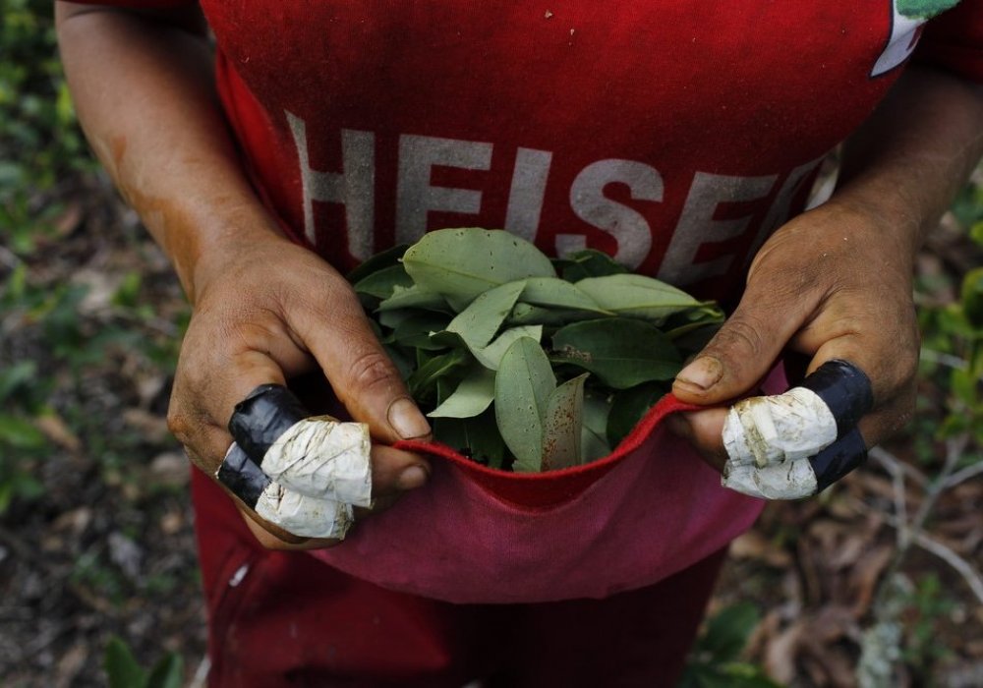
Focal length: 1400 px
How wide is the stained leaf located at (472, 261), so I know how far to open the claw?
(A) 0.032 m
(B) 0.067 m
A

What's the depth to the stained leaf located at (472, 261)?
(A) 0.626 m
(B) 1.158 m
A

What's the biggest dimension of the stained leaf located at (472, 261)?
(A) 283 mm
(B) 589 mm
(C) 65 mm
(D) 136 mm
C

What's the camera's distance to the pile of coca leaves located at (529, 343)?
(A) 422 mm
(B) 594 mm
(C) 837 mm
B

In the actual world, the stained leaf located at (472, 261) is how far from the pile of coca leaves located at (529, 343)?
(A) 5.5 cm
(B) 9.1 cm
A

